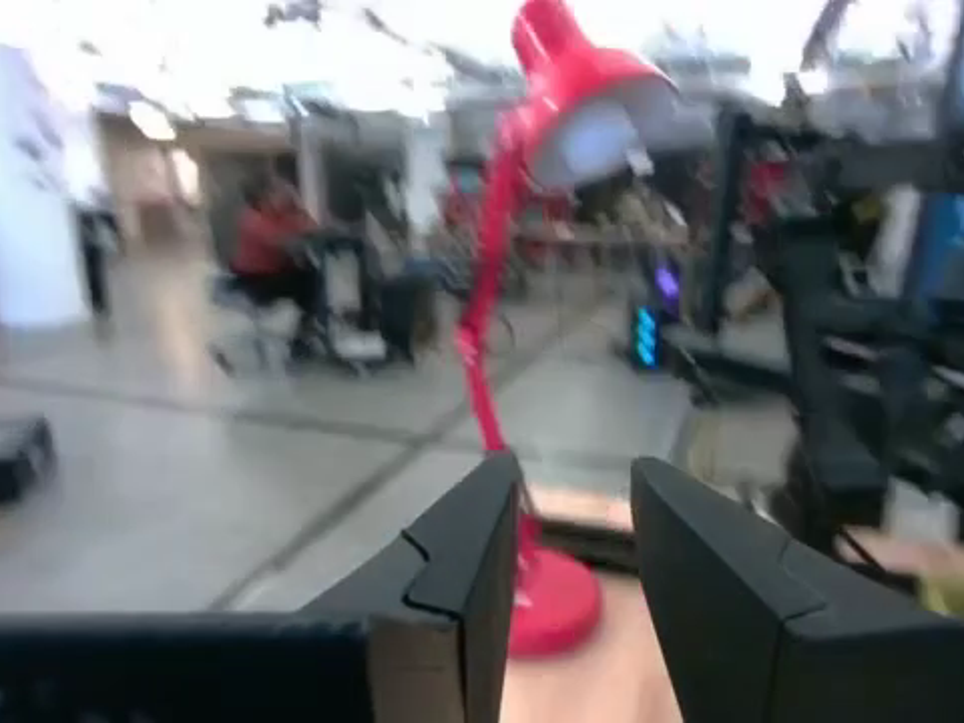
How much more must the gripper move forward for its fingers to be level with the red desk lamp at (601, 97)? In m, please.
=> 0.415 meters
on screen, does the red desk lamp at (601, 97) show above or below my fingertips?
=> above
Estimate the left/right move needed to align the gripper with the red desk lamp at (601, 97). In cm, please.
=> 5.1 centimeters right
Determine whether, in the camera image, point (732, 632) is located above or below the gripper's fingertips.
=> below
